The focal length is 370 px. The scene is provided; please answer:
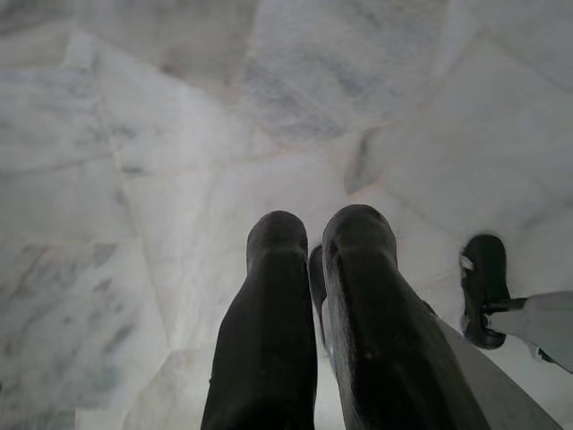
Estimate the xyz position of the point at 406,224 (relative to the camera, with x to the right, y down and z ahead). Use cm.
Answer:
(19.7, 1.6, 61.0)

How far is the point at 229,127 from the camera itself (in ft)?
2.001

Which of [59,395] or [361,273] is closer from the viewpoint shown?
[361,273]

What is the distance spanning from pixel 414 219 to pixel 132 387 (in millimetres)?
579

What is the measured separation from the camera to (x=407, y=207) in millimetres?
608

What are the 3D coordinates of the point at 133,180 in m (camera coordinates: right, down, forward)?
(-0.268, -0.059, 0.625)

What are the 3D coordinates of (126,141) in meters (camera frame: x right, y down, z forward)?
(-0.279, -0.127, 0.620)

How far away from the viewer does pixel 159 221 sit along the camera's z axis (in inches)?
24.72

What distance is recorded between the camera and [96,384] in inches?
25.60

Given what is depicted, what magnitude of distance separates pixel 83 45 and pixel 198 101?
22.0 cm

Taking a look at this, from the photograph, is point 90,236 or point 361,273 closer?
point 361,273

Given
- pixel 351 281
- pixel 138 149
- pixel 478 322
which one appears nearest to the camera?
pixel 351 281

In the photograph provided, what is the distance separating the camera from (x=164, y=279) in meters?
0.635

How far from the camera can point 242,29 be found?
1.953ft

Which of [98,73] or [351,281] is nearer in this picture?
[351,281]

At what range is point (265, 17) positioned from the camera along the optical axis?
593mm

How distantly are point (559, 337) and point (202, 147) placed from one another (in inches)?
21.57

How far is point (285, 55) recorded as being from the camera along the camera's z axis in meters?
0.597

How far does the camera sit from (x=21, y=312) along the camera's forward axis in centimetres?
64.8

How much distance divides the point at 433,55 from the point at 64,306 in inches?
30.39

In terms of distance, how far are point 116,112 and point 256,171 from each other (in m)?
0.261

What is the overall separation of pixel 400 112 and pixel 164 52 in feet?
1.336

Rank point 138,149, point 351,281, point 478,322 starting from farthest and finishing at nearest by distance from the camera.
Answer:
point 138,149, point 478,322, point 351,281
